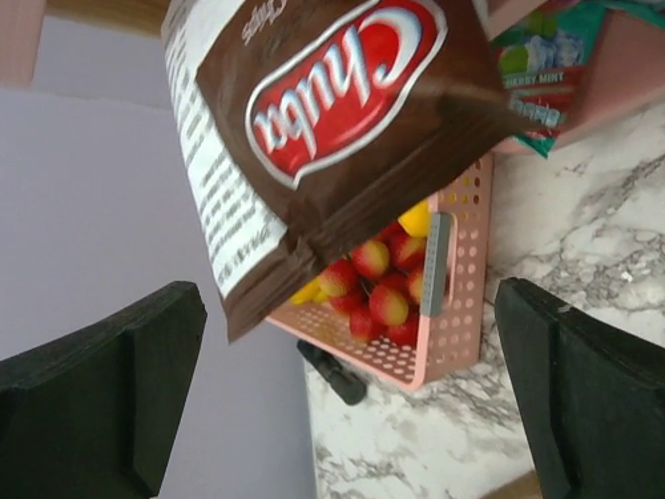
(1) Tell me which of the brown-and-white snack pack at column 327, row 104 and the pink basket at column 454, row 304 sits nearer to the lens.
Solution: the brown-and-white snack pack
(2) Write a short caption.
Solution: A bag of Chuba chips hangs in front of a pink basket of fruit on a marbled surface.
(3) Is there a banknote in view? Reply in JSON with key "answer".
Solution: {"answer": "no"}
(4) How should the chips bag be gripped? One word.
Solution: Gently
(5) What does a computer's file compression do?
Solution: It encodes data so that a file takes up less storage space.
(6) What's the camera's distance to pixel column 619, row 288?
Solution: 354 mm
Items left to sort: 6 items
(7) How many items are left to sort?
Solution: There are 6 items left to sort.
